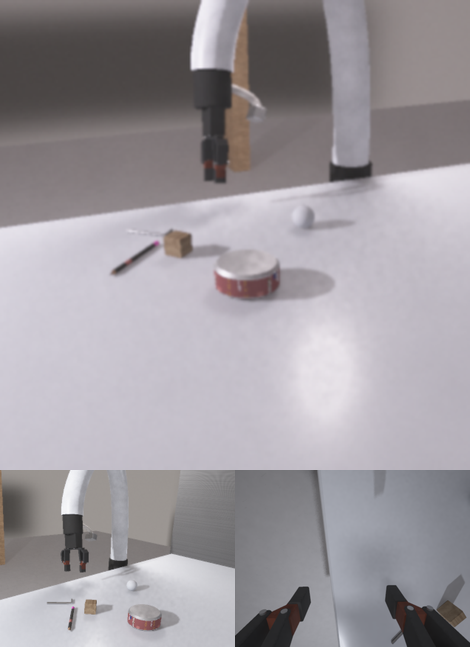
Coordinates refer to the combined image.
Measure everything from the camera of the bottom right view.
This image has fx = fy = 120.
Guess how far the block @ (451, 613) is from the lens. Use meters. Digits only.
0.232

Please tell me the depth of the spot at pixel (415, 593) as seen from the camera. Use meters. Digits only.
0.215

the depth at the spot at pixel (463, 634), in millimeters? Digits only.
338

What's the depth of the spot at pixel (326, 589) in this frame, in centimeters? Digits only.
107.2

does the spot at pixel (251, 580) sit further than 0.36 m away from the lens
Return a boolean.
true

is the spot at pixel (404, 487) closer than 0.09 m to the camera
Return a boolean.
false

